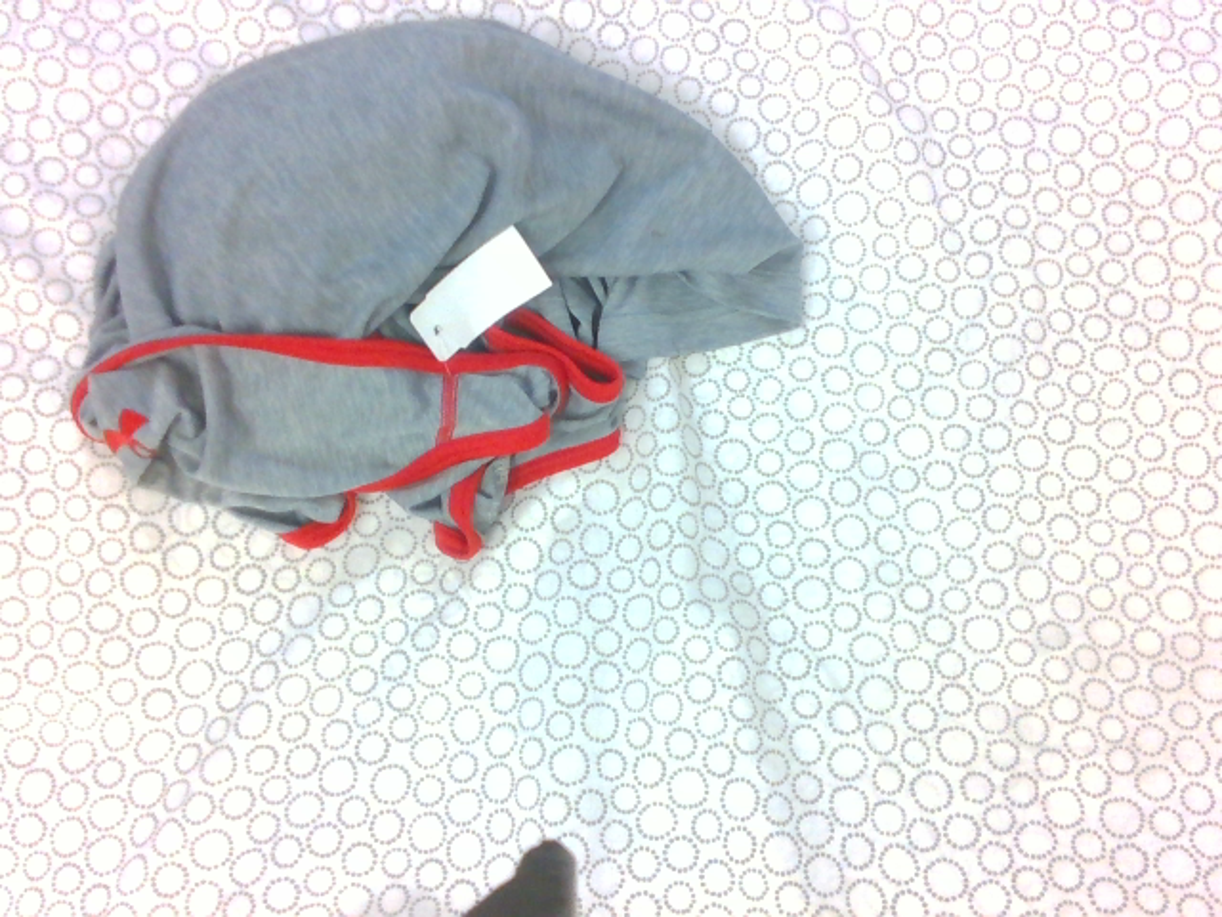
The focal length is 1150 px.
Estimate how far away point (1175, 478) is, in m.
0.433
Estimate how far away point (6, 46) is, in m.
0.456
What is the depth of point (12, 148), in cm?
45.3
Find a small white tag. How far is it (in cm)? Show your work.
Location: (476, 293)
Opposite edges: (419, 335), (532, 254)
Span in the image = sqrt((532 - 419)^2 + (335 - 254)^2) = 139 px
Real span: about 4.8 cm
Distance = focal length * real span / span in the image = 1150 * 4.8 / 139 = 39.7 cm
